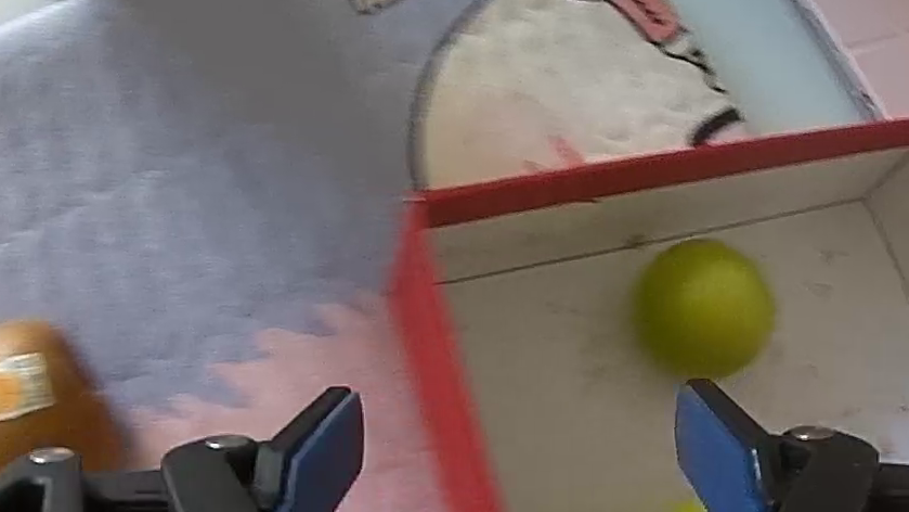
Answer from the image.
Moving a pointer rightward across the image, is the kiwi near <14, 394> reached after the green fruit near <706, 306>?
No

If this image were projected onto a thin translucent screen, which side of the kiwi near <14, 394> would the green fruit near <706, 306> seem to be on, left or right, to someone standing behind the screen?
Left

